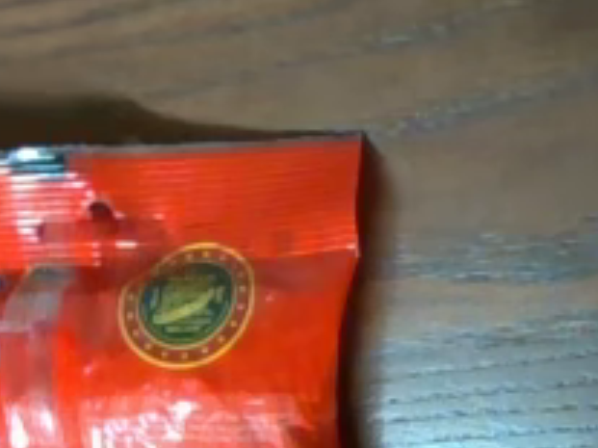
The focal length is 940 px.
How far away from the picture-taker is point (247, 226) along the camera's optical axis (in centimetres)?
20.2

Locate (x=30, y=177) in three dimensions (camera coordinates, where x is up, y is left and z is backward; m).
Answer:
(0.009, 0.056, -0.213)

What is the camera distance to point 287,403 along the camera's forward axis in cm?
18.7

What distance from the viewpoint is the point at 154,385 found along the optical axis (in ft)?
0.634

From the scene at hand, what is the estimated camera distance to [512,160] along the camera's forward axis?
0.191 meters

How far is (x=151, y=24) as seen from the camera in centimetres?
21.9

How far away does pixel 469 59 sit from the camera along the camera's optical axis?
19.2 cm

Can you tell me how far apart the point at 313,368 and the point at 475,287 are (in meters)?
0.039

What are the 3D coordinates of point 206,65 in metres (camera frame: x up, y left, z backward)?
(0.034, 0.019, -0.215)

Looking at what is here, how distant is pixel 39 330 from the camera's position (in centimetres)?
20.4

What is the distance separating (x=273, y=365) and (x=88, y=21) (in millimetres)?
91

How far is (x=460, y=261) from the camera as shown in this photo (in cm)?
19.8

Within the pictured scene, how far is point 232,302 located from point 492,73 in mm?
70

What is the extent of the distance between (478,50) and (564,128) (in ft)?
0.078

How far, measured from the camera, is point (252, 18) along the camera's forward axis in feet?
0.687

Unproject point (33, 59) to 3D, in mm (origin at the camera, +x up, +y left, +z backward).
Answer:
(37, 59, -231)

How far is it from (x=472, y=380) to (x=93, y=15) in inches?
4.60

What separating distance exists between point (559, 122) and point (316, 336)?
0.065 meters
